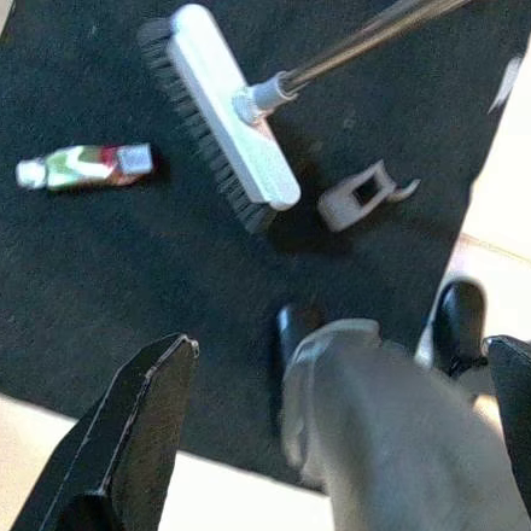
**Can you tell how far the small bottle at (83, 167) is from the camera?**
58.0 cm

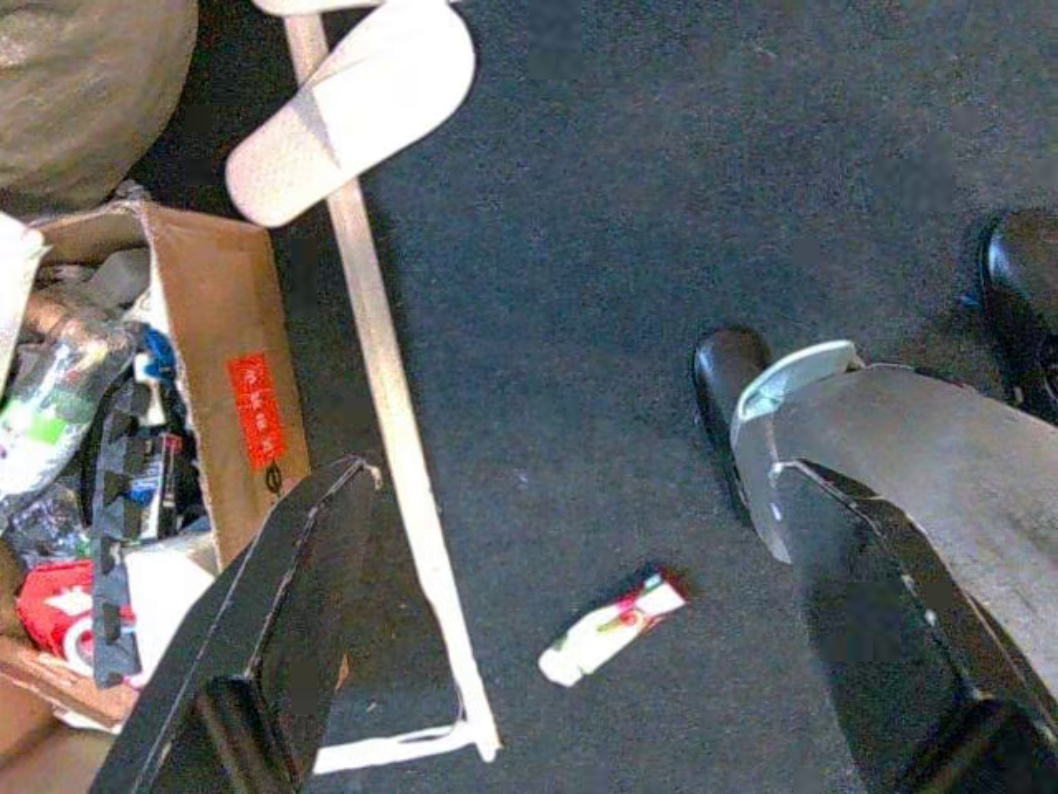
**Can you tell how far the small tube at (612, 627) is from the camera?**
63.1 cm

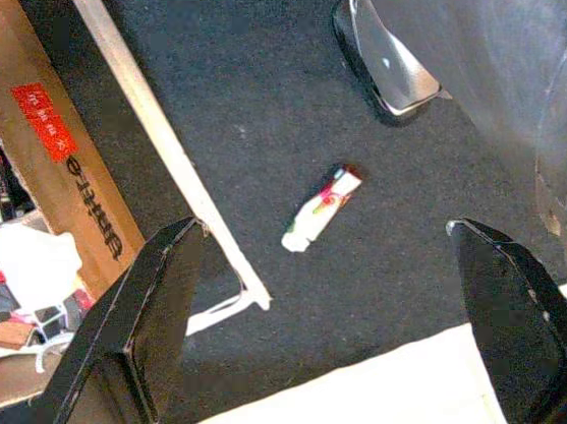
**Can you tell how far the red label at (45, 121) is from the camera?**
49.6 cm

